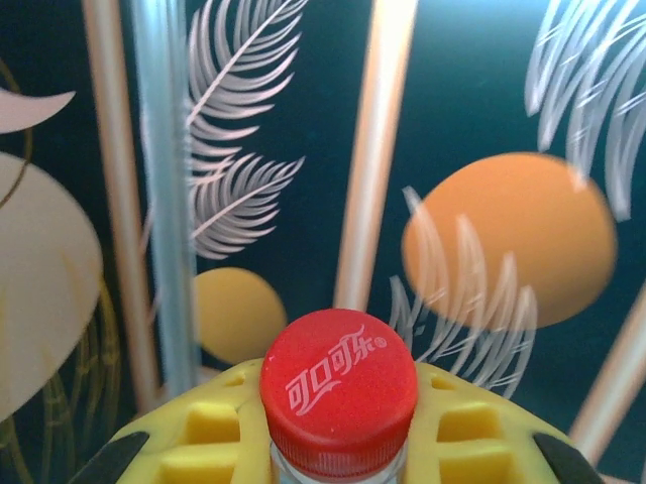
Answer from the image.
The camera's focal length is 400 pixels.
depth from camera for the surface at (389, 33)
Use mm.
Approx. 412 mm.

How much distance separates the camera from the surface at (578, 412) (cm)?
Approx. 52.8 cm.

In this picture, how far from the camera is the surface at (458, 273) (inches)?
Approx. 19.5 in.

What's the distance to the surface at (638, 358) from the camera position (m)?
Approx. 0.479 m.

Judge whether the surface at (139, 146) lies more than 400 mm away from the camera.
Yes.

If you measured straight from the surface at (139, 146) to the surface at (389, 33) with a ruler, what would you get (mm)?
Approx. 314 mm.

